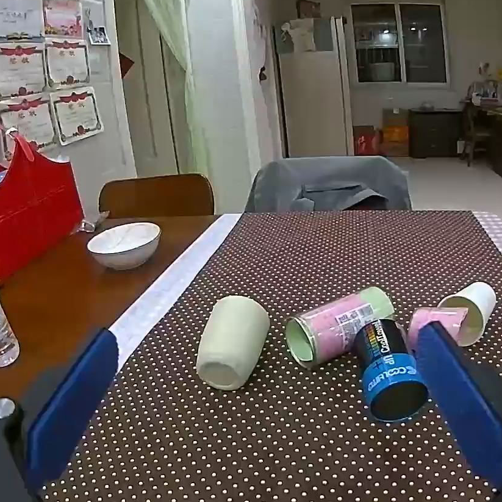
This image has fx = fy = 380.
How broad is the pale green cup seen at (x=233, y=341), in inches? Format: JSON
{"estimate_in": 2.9}

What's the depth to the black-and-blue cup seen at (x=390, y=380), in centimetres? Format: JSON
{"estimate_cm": 32.7}

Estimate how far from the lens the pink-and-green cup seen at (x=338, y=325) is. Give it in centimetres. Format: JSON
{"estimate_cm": 42.6}

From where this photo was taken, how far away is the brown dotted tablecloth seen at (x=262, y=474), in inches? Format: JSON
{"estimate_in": 11.7}

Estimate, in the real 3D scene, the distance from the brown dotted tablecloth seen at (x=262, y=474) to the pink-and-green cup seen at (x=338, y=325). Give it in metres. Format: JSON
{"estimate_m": 0.195}

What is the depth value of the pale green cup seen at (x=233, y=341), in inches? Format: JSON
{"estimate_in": 16.2}

